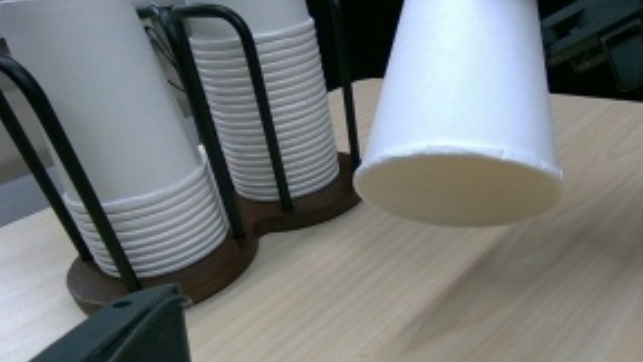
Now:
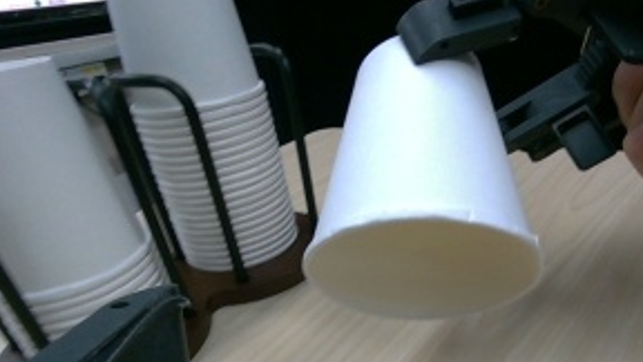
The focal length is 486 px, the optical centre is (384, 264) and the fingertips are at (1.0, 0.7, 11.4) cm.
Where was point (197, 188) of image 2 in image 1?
[249, 120]
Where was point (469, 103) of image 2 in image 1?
[513, 32]
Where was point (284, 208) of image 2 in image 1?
[328, 144]
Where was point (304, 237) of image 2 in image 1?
[346, 173]
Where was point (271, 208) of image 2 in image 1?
[316, 142]
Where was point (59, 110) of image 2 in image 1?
[129, 33]
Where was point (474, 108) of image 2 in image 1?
[518, 38]
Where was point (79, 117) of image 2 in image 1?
[146, 42]
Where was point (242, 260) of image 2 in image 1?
[288, 190]
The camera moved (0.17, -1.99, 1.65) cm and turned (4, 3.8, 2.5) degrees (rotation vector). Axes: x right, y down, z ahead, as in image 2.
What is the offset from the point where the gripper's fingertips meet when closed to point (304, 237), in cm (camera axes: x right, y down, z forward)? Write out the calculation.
Match in image 1: (346, 173)
Lens distortion: small
With the camera's turn undone = (346, 173) rotated by (-4, -3.8, -2.5) degrees = (311, 210)
Disparity in y = 210 − 237 = -27 px
Pixels from centre = 210 − 264 = -54 px
Depth = (focal length × move down − pixels from centre × move ahead) / disparity = (486 × (-1.99) − (-54) × 1.65) / (-27) = (-967.14 − (-89.1)) / (-27) = -878.04 / (-27) = 32.5 cm
Right of the camera = (x − centre x) × depth / focal length = (304 − 384) × 32.5 / 486 = -5.3 cm
Down from the camera = (y − centre y) × depth / focal length = (237 − 264) × 32.5 / 486 = -1.8 cm
From the fingertips = (right, down, depth) − fingertips = (-5.3, -1.8, 32.5) − (1.0, 0.7, 11.4) = (-6.3, -2.5, 21.1) cm
If I closed now, would that point be between the fingertips? no
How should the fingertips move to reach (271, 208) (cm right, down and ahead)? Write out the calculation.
Match in image 1: (316, 142)
Lens distortion: small
With the camera's turn undone = (316, 142) rotated by (-4, -3.8, -2.5) degrees = (280, 180)
Disparity in y = 180 − 208 = -28 px
Pixels from centre = 180 − 264 = -84 px
Depth = (focal length × move down − pixels from centre × move ahead) / disparity = (486 × (-1.99) − (-84) × 1.65) / (-28) = (-967.14 − (-138.6)) / (-28) = -828.54 / (-28) = 29.6 cm
Right of the camera = (x − centre x) × depth / focal length = (271 − 384) × 29.6 / 486 = -6.9 cm
Down from the camera = (y − centre y) × depth / focal length = (208 − 264) × 29.6 / 486 = -3.4 cm
From the fingertips = (right, down, depth) − fingertips = (-6.9, -3.4, 29.6) − (1.0, 0.7, 11.4) = (-7.9, -4.1, 18.2) cm
If I closed now, would that point be between the fingertips? no
